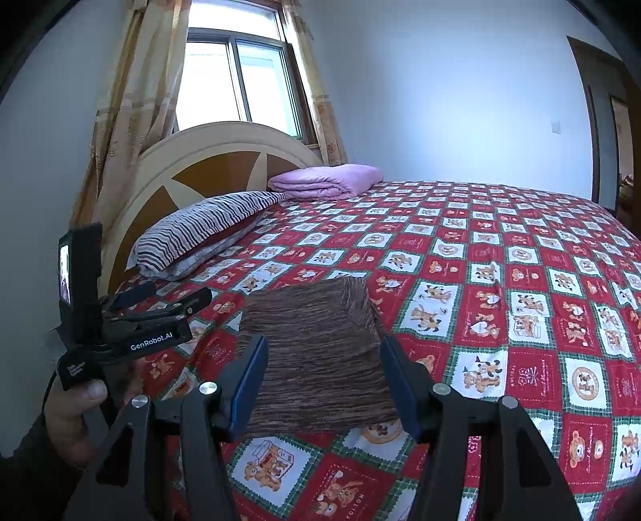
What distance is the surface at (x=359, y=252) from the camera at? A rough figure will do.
approximately 589mm
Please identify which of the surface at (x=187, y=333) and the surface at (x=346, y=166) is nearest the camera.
the surface at (x=187, y=333)
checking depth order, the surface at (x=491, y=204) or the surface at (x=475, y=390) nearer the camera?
the surface at (x=475, y=390)
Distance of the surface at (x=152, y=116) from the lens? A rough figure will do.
approximately 700mm
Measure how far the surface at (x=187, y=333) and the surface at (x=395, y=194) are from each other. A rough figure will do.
approximately 1118mm
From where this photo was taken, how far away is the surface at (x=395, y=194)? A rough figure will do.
approximately 1091mm
